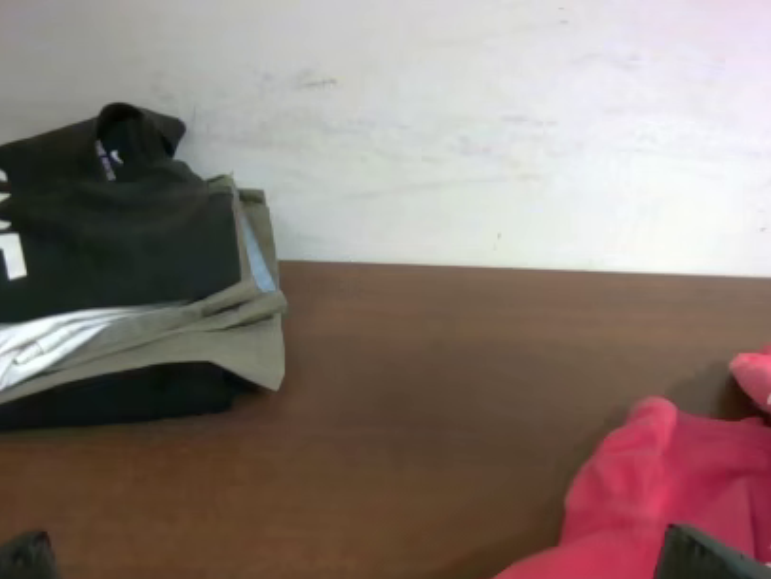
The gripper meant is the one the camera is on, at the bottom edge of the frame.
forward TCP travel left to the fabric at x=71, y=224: 34.2 cm
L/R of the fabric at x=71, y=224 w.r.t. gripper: Left
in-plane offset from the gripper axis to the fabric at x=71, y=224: 20.1 cm to the left and 4.0 cm down
